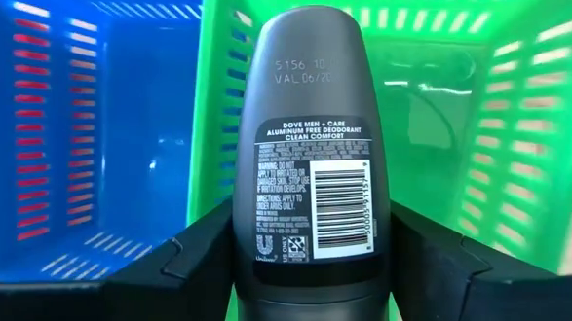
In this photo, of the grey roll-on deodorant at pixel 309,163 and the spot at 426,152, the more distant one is the spot at 426,152.
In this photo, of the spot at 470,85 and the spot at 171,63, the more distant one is the spot at 171,63.
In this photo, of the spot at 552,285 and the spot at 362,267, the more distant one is the spot at 362,267.
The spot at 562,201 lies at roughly 8.3 centimetres from the camera.
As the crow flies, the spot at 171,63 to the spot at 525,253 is 17.6 centimetres.
